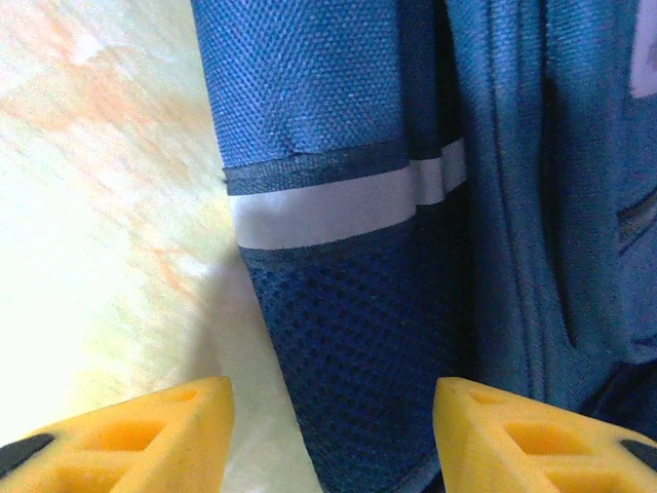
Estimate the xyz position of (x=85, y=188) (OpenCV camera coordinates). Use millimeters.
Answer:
(-46, -11, 76)

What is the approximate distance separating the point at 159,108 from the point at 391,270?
5.8 centimetres

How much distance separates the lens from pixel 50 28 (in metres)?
0.069

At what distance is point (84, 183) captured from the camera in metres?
0.075

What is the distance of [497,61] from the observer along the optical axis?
83 millimetres

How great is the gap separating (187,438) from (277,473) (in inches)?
2.30

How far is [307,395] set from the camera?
8.5 cm

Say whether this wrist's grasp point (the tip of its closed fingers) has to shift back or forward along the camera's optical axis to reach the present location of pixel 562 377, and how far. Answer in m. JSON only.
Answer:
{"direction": "forward", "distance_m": 0.022}

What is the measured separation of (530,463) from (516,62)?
7.5 cm

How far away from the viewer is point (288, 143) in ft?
0.236

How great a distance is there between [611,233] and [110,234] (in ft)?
0.363

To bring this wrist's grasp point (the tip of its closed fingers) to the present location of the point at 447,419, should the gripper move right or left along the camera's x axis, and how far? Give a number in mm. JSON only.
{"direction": "right", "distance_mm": 24}

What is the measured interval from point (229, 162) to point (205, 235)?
0.021 meters

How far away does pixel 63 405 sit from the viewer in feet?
0.255

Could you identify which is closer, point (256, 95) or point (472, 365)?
point (256, 95)

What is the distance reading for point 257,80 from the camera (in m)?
0.069

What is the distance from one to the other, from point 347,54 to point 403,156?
22mm

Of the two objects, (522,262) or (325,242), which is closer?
(325,242)

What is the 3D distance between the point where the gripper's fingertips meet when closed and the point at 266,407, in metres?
0.026

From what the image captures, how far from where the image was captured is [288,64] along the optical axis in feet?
0.222

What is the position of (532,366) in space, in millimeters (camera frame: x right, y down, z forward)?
(55, 33, 109)

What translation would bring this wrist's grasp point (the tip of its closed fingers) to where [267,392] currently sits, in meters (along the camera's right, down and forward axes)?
(-0.017, 0.010, 0.013)

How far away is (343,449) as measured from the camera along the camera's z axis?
0.291ft

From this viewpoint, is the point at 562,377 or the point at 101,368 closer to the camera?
the point at 101,368

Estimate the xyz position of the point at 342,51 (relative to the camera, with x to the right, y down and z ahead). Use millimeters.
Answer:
(2, -33, 68)
